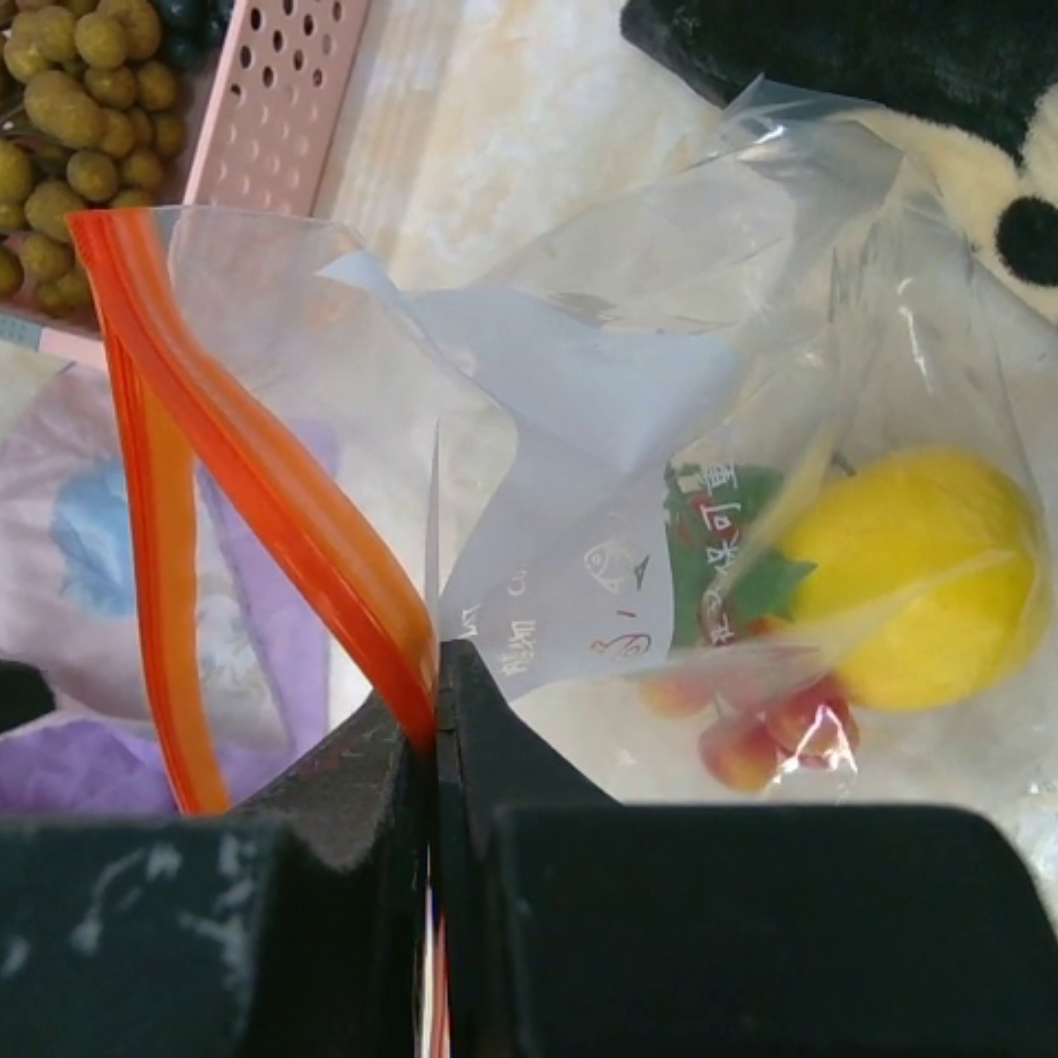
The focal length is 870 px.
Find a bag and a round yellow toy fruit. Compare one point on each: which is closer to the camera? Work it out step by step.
Bag: at (695, 463), depth ≈ 30.0 cm
Round yellow toy fruit: at (926, 541), depth ≈ 23.2 cm
Depths: 23.2 < 30.0
Closer: round yellow toy fruit
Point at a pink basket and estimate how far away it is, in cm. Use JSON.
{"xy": [265, 111], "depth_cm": 35.7}
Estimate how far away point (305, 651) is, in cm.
40.0
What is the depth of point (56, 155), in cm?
38.5
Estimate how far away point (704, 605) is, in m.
0.28
